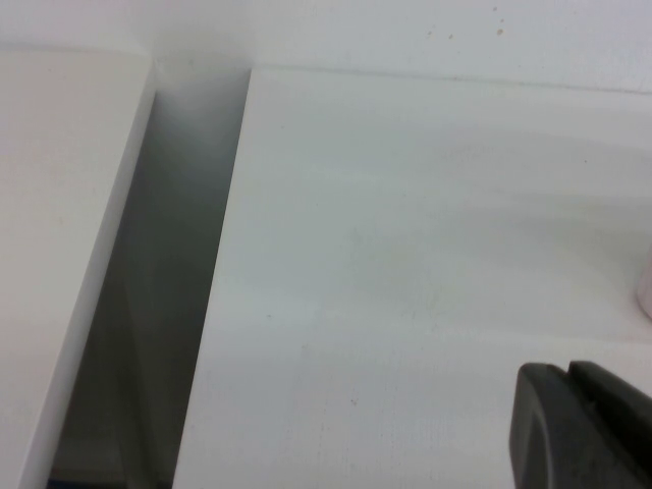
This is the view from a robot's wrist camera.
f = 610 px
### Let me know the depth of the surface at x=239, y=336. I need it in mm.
318 mm

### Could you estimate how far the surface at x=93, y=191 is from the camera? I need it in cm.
40.8 cm

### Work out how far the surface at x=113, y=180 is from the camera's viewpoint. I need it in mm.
419 mm

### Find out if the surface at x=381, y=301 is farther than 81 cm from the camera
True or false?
false

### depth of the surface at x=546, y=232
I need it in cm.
41.1 cm

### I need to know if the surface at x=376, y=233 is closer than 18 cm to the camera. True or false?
false

